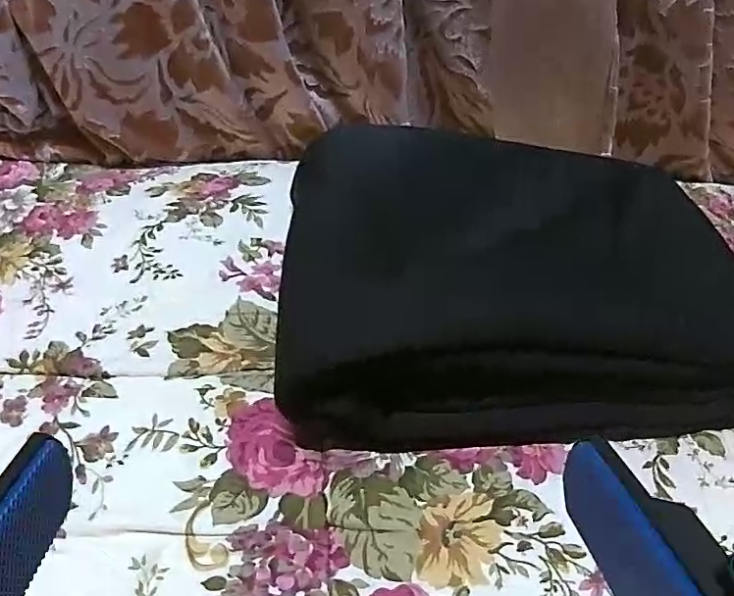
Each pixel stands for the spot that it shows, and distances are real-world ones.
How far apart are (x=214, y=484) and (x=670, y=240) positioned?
299 mm

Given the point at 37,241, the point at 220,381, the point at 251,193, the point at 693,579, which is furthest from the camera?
the point at 251,193

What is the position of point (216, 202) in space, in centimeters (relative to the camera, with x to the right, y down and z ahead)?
(-11.8, -7.5, 46.3)

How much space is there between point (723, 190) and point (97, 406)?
0.634 m

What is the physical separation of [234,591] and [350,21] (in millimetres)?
408

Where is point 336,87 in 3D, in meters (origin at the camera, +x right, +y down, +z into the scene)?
(-0.026, -0.189, 0.521)

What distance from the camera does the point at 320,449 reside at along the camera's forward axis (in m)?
0.281

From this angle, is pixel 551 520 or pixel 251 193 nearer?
pixel 551 520

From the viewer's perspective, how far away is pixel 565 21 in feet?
1.406

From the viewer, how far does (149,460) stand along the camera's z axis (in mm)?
264

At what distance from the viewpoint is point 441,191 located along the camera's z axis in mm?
358

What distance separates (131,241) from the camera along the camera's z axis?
0.414m

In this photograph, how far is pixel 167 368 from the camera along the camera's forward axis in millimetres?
313

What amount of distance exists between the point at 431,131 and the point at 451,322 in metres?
0.185

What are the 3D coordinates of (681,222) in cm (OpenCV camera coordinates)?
(21.0, -4.8, 36.2)

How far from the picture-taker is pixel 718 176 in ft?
2.009

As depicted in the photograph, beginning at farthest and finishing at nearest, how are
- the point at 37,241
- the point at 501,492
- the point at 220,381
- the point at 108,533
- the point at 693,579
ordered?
the point at 37,241, the point at 220,381, the point at 501,492, the point at 108,533, the point at 693,579

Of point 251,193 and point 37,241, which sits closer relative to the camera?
point 37,241

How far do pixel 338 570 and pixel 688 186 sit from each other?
1.803 ft

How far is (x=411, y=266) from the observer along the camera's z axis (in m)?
0.301

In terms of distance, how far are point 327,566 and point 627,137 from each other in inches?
20.59

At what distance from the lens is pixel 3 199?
45.8 cm

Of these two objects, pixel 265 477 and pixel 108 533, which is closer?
pixel 108 533
